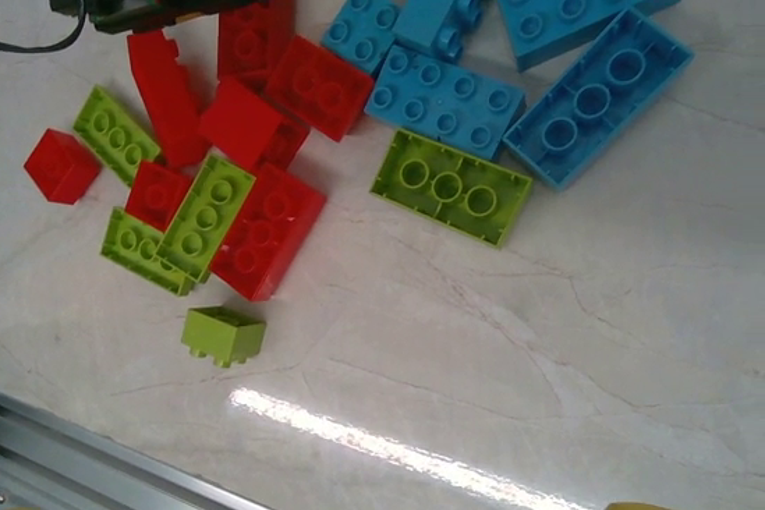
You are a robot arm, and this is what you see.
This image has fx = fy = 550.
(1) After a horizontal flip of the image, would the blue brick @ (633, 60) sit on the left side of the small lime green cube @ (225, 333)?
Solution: yes
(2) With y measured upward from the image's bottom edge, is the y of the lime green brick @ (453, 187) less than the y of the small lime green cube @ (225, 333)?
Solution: no
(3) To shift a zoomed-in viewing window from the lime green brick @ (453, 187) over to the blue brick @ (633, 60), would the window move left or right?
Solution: right
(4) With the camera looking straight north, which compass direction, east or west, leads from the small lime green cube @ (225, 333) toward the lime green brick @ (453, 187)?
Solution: east
